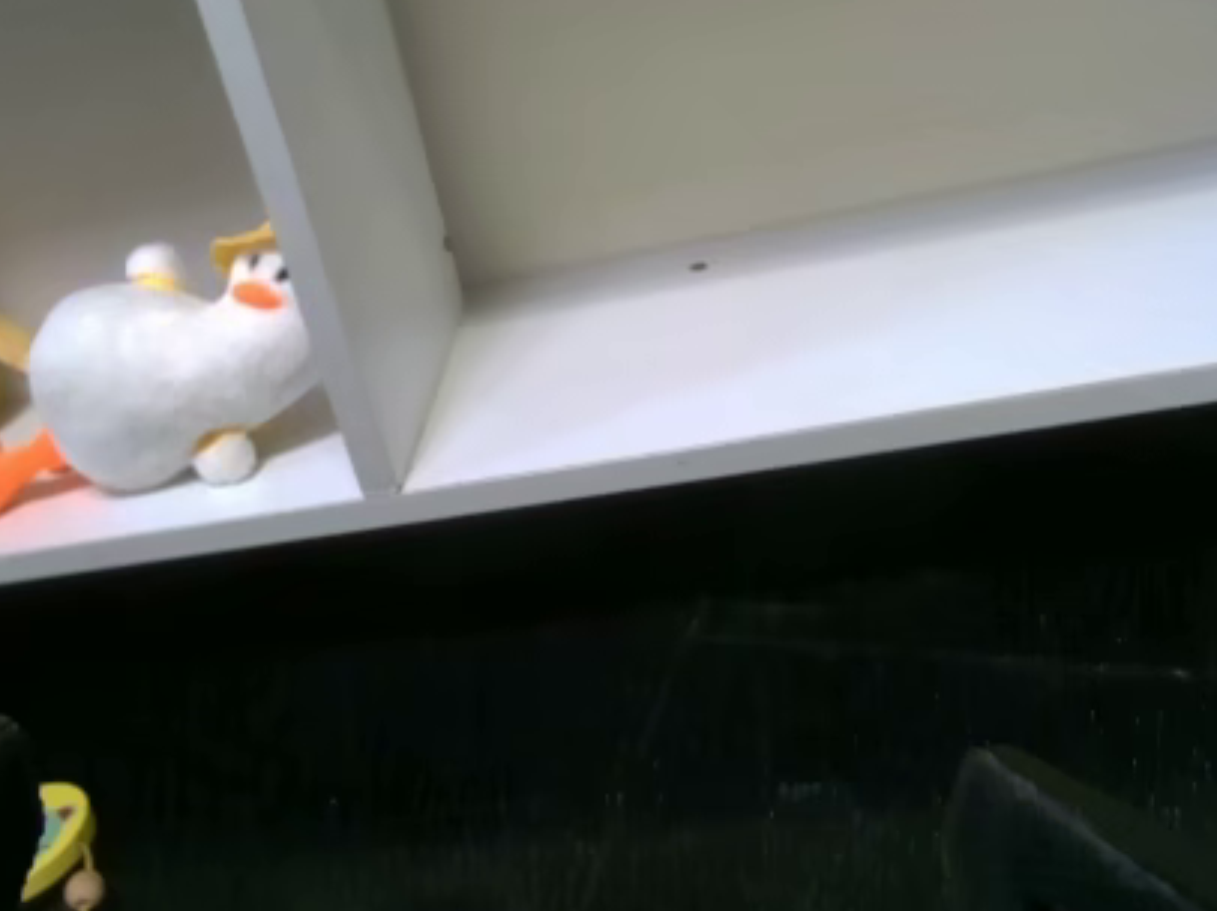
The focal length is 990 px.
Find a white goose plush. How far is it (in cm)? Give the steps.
Location: (166, 373)
Edges: (97, 286), (133, 489)
Apparent size = √((133 − 97)² + (489 − 286)²) = 206 px
Physical size ≈ 7.6 cm
Distance = focal length × physical size ÷ apparent size = 990 × 7.6 ÷ 206 = 36.5 cm
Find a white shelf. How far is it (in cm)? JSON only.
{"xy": [903, 316], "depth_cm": 35.8}
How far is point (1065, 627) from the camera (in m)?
0.32
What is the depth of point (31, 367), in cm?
35.9
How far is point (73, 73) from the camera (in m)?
0.42
